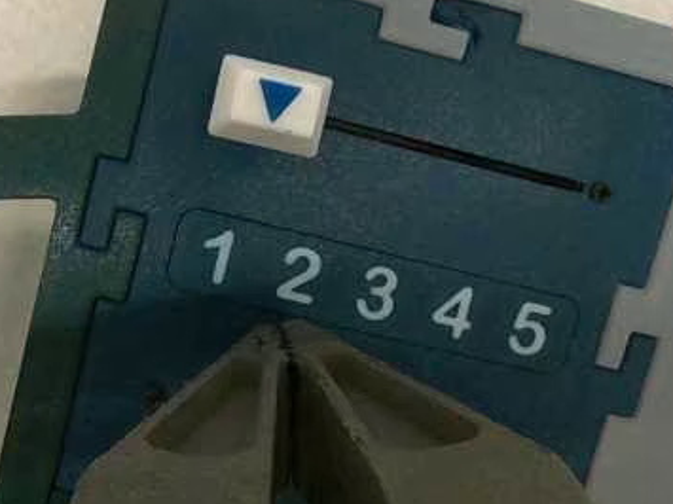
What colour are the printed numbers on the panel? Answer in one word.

White

distance camera the point at [249, 287]
(Unit: mm)

About 149 mm from the camera.

What distance is the top slider at [270, 107] from the camera at? (Unit: mm)

Roughly 131 mm.

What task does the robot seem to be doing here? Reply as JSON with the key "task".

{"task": "moving a slider along a slot on a numbered panel"}

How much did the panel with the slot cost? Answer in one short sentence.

I can't tell the panel's price from the photo.

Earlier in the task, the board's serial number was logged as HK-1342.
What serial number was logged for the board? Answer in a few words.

HK-1342

